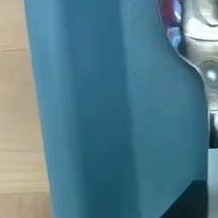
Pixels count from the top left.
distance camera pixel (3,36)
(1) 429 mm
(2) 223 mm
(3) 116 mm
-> 3
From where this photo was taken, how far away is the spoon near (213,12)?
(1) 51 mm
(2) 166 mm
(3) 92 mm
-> 3
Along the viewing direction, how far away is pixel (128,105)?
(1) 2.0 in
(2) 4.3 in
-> 2
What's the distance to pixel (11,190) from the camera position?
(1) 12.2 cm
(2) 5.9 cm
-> 1
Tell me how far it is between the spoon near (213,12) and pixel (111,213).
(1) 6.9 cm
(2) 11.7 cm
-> 1
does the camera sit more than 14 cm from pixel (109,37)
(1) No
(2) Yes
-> 1
